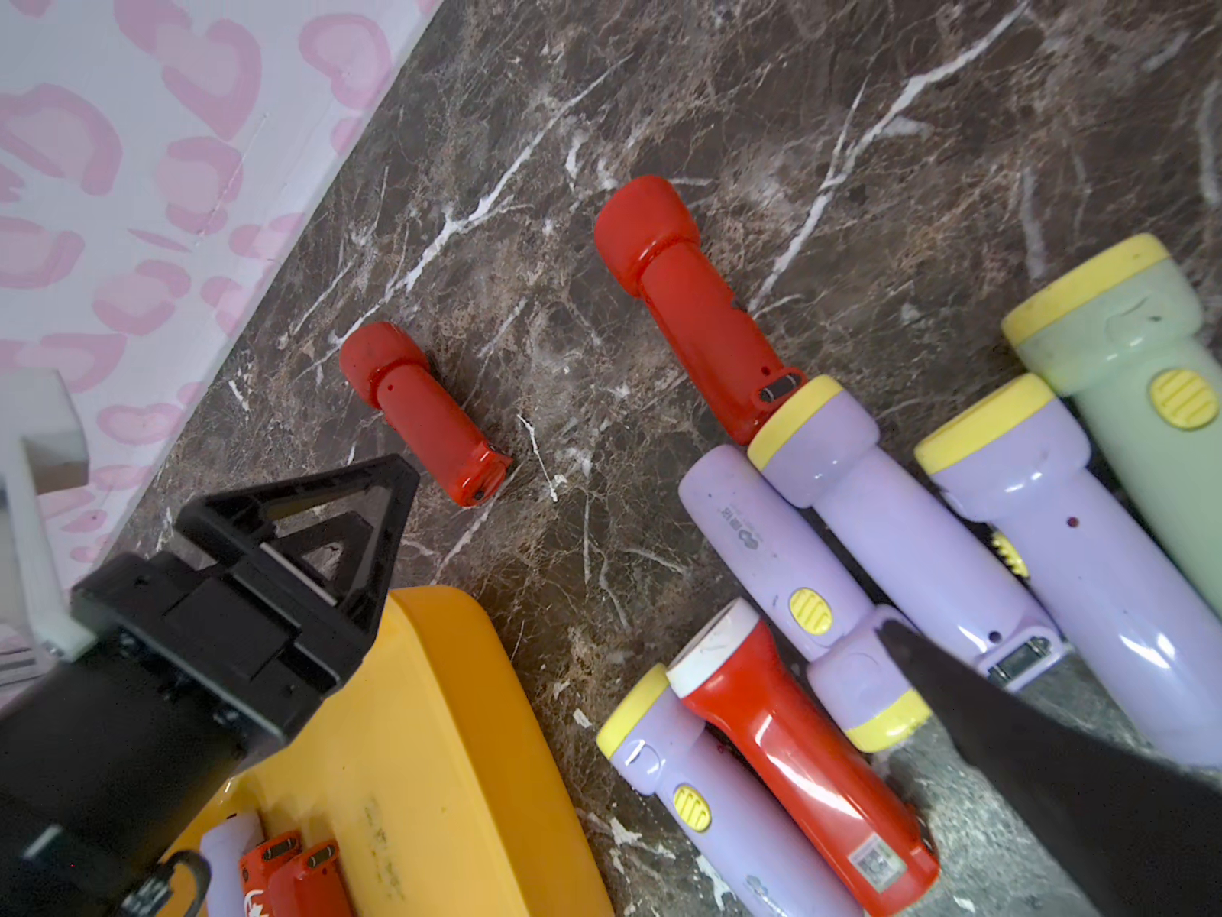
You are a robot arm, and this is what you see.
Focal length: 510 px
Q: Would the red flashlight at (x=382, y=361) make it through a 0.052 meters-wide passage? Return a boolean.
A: True
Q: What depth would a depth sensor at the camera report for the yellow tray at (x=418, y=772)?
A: 0.255 meters.
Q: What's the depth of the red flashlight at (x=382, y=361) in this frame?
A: 0.290 meters.
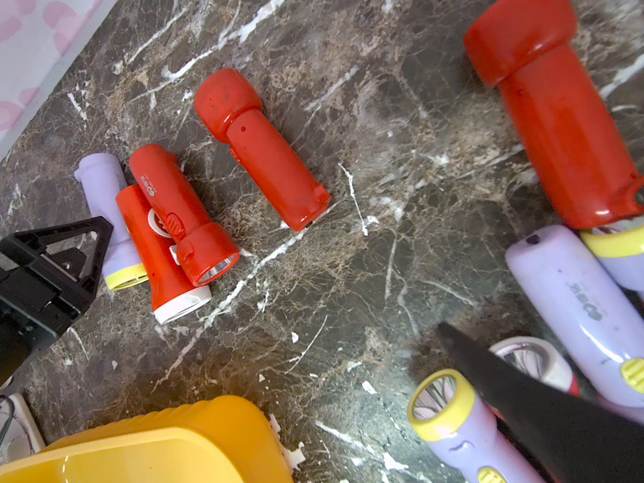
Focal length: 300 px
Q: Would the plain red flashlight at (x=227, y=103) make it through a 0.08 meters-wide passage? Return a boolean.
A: True
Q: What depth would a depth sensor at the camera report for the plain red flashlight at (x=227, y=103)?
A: 0.228 meters.
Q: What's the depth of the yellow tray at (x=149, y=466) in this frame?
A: 0.304 meters.
